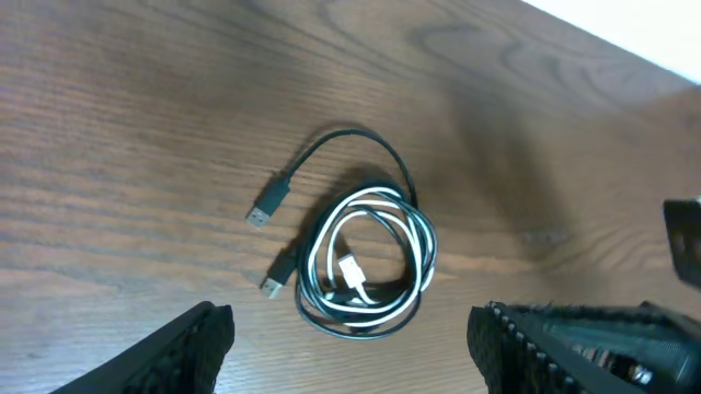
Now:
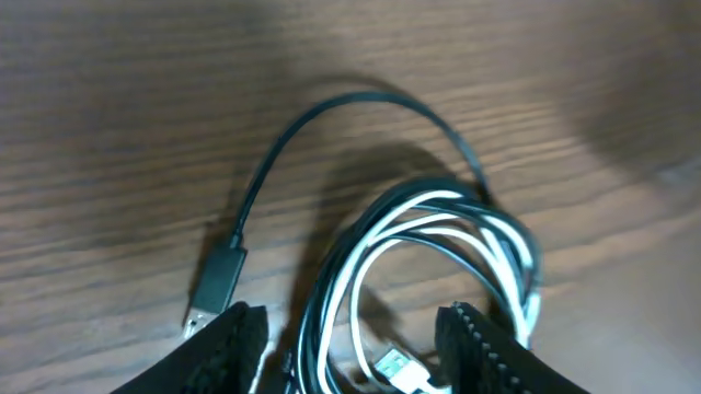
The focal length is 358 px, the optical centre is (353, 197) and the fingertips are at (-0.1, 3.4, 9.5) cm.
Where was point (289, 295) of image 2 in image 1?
[301, 221]
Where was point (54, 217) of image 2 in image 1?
[207, 144]
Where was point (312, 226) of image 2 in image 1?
[322, 191]
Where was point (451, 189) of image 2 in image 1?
[396, 191]
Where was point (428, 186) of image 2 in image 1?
[384, 185]
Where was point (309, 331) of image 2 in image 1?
[309, 238]
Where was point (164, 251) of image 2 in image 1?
[249, 177]
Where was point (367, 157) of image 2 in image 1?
[358, 165]
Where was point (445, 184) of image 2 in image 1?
[393, 187]
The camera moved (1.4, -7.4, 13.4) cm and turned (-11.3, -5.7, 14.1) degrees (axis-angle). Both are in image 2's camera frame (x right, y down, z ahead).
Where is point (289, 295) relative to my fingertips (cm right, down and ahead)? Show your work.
Match in image 1: (301, 221)
Lens distortion: small
With the camera's turn undone = (301, 221) rotated by (11.3, 5.7, -14.1) degrees = (335, 158)
Shift in y = 158 - 295 = -137 px
Pixels from centre = 158 - 197 = -39 px
Depth = (focal length × move down - pixels from centre × move ahead) / shift = (358 × (-7.4) - (-39) × 13.4) / (-137) = (-2649.2 - (-522.6)) / (-137) = -2126.6 / (-137) = 15.5 cm
Right of the camera = (x - centre x) × depth / focal length = (289 - 353) × 15.5 / 358 = -2.8 cm
Down from the camera = (y - centre y) × depth / focal length = (295 - 197) × 15.5 / 358 = 4.2 cm
From the fingertips = (right, down, depth) - fingertips = (-2.8, 4.2, 15.5) - (-0.1, 3.4, 9.5) = (-2.7, 0.8, 6.0) cm
Between the fingers? no
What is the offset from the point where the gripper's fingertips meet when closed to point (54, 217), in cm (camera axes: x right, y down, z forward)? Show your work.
Match in image 1: (207, 144)
Lens distortion: small
With the camera's turn undone = (207, 144) rotated by (11.3, 5.7, -14.1) degrees = (225, 107)
Shift in x = 225 - 54 = 171 px
Pixels from centre = 225 - 353 = -128 px
Depth = (focal length × move right - pixels from centre × move ahead) / shift = (358 × 1.4 - (-128) × 13.4) / 171 = (501.2 - (-1715.2)) / 171 = 2216.4 / 171 = 13.0 cm
Right of the camera = (x - centre x) × depth / focal length = (54 - 353) × 13.0 / 358 = -10.9 cm
Down from the camera = (y - centre y) × depth / focal length = (217 - 197) × 13.0 / 358 = 0.7 cm
From the fingertips = (right, down, depth) - fingertips = (-10.9, 0.7, 13.0) - (-0.1, 3.4, 9.5) = (-10.8, -2.7, 3.5) cm
Between the fingers? no
